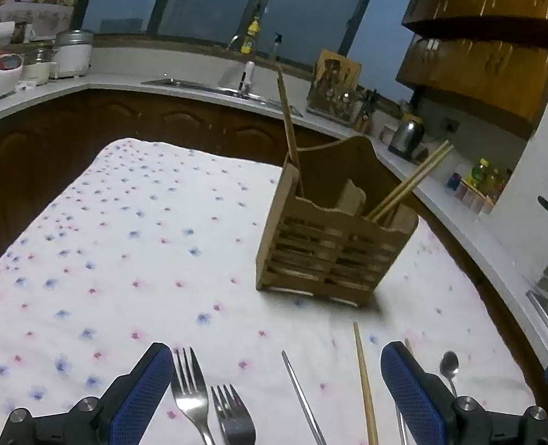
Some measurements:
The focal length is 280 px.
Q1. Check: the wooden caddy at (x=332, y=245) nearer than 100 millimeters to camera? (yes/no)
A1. No.

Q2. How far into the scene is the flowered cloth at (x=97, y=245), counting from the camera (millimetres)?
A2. It's roughly 286 millimeters from the lens.

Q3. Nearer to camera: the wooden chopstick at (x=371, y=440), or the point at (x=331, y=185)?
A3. Pretty sure it's the wooden chopstick at (x=371, y=440).

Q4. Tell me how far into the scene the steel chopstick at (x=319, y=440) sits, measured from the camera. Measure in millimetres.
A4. Close to 176 millimeters.

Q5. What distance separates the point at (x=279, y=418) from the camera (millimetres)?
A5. Its depth is about 186 millimeters.

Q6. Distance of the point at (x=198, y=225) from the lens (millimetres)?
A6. That's 379 millimeters.

